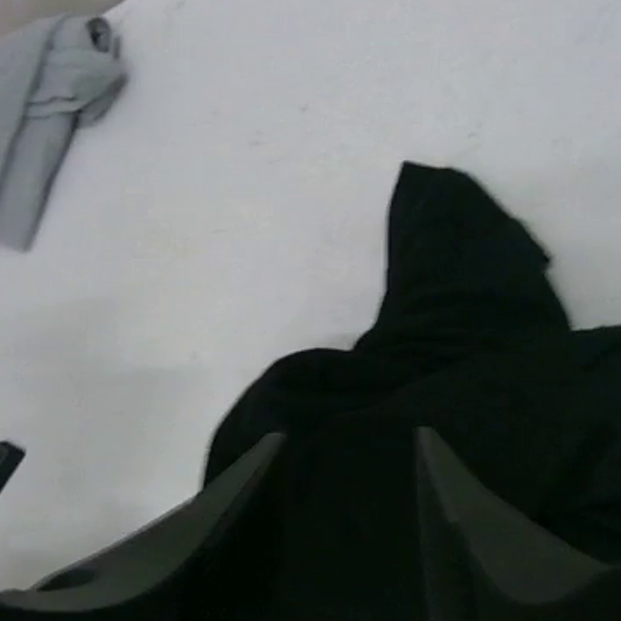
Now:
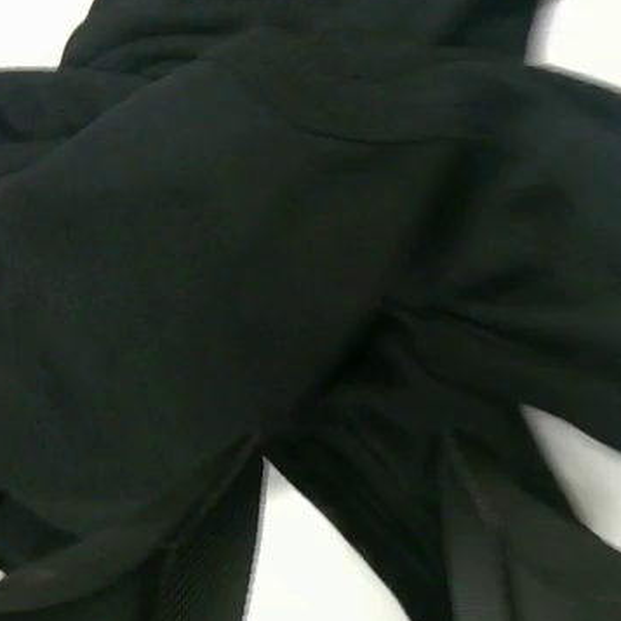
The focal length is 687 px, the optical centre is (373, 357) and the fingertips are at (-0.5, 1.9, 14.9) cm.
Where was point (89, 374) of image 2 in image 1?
[368, 526]
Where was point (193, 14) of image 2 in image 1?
[437, 332]
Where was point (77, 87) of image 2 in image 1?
[369, 365]
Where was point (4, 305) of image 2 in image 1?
[321, 479]
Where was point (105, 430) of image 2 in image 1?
[372, 562]
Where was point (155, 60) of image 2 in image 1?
[414, 353]
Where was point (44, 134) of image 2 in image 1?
[348, 389]
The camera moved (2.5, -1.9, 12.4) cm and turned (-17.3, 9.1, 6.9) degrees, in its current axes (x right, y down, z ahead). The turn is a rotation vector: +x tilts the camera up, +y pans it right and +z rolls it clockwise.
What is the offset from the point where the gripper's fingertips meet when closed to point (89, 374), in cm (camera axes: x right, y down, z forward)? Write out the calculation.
Match in image 1: (368, 526)
Lens distortion: small
Without the rotation = (368, 526) rotated by (17.3, -9.1, -6.9) degrees = (267, 322)
Disparity in x = 267 - 89 = 178 px
Pixels from centre = 267 - 373 = -106 px
Depth = (focal length * move right - pixels from centre * move ahead) / disparity = (687 * 2.5 - (-106) * 12.4) / 178 = (1717.5 - (-1314.4)) / 178 = 3031.9 / 178 = 17.0 cm
Right of the camera = (x - centre x) * depth / focal length = (89 - 373) * 17.0 / 687 = -7.0 cm
Down from the camera = (y - centre y) * depth / focal length = (374 - 357) * 17.0 / 687 = 0.4 cm
Offset = (right, down, depth) - fingertips = (-7.0, 0.4, 17.0) - (-0.5, 1.9, 14.9) = (-6.5, -1.5, 2.1) cm
If I closed now, would that point be between the fingertips? no
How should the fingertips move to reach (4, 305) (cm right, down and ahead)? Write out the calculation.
Match in image 1: (321, 479)
Lens distortion: small
Without the rotation = (321, 479) rotated by (17.3, -9.1, -6.9) degrees = (212, 283)
Disparity in x = 212 - 4 = 208 px
Pixels from centre = 212 - 373 = -161 px
Depth = (focal length * move right - pixels from centre * move ahead) / disparity = (687 * 2.5 - (-161) * 12.4) / 208 = (1717.5 - (-1996.4)) / 208 = 3713.9 / 208 = 17.9 cm
Right of the camera = (x - centre x) * depth / focal length = (4 - 373) * 17.9 / 687 = -9.6 cm
Down from the camera = (y - centre y) * depth / focal length = (305 - 357) * 17.9 / 687 = -1.4 cm
Offset = (right, down, depth) - fingertips = (-9.6, -1.4, 17.9) - (-0.5, 1.9, 14.9) = (-9.1, -3.3, 3.0) cm
If I closed now, would that point be between the fingertips? no
